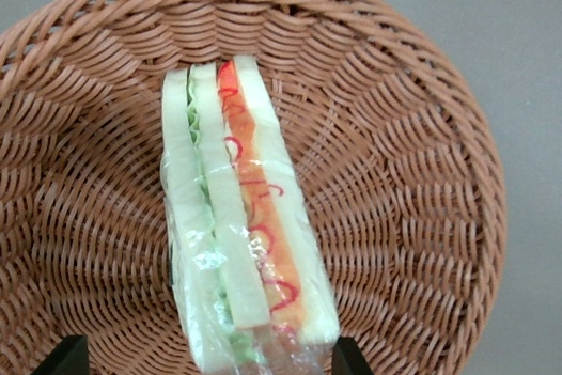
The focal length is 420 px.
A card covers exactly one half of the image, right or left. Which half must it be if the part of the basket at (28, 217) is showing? right
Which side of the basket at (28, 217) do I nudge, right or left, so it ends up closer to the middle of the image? left
